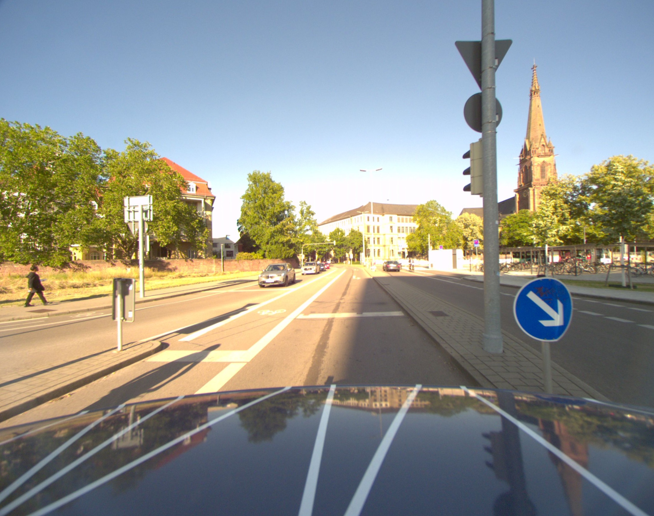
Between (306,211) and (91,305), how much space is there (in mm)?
48674

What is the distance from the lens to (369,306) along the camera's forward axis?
8859mm

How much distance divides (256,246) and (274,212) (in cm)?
2115

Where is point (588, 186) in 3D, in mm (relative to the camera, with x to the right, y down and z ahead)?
(59724, -16355, 56045)

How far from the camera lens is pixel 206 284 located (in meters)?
20.3

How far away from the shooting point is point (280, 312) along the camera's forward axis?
8517 mm

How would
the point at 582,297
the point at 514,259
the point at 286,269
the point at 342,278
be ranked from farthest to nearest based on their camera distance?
the point at 514,259
the point at 342,278
the point at 286,269
the point at 582,297

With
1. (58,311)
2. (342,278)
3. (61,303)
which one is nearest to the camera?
(58,311)

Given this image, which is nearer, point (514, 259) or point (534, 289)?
point (534, 289)

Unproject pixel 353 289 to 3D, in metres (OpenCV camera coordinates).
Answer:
(1.50, 1.80, 14.12)

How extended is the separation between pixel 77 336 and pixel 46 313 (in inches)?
206

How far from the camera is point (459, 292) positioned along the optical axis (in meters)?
11.8

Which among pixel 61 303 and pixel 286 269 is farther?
pixel 286 269

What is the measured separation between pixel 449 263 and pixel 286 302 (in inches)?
1225

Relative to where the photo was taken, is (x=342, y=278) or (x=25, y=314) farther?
(x=342, y=278)

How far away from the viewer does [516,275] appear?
75.3 ft

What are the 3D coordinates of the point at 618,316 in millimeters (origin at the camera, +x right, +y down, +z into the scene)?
(7898, 1588, 6603)

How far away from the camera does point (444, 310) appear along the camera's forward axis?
276 inches

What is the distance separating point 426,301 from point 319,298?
465 centimetres

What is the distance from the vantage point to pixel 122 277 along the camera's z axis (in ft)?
74.8

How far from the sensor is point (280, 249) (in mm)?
51554

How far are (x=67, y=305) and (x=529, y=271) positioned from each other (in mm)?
36121

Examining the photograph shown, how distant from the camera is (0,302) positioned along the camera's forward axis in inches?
465
